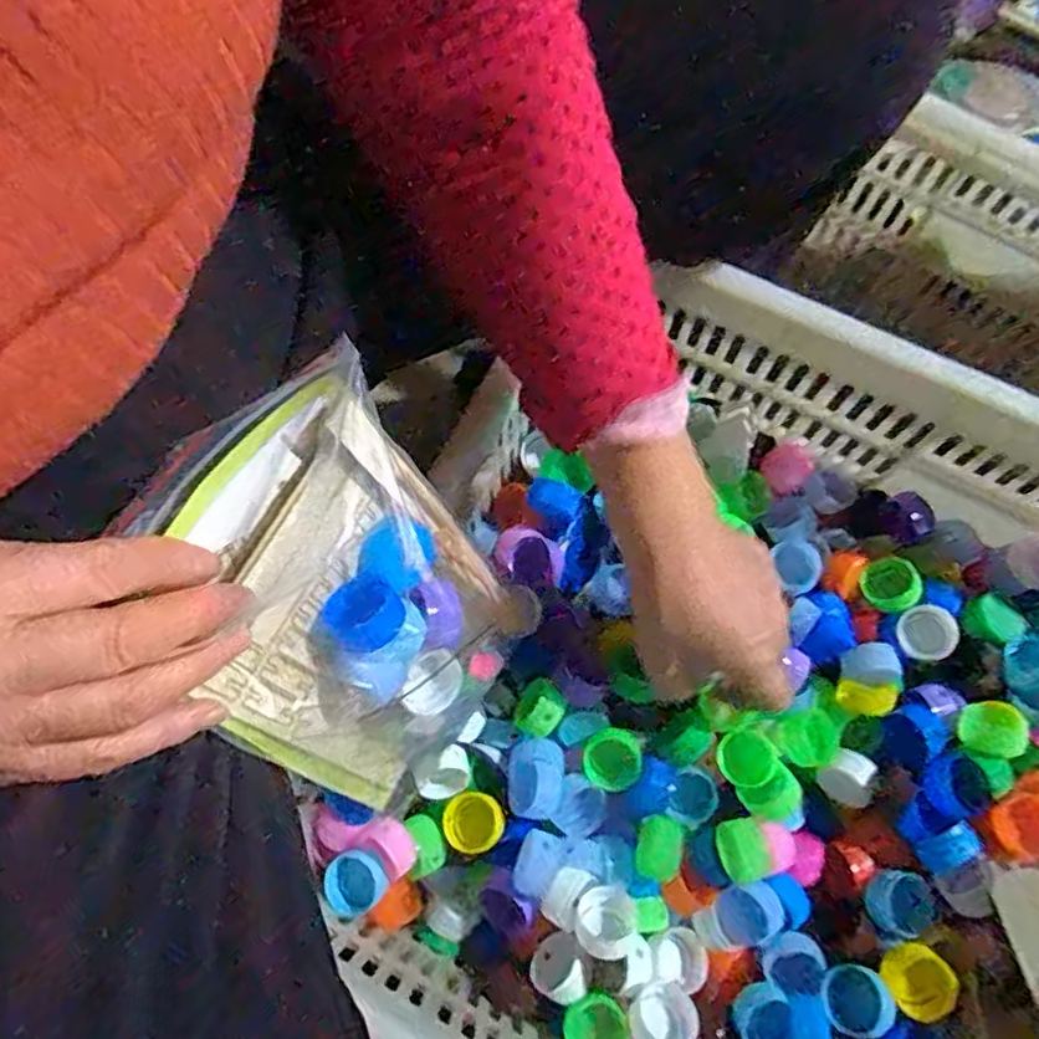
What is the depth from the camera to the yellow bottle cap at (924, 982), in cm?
39.9
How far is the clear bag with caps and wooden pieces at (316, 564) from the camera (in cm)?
34.7
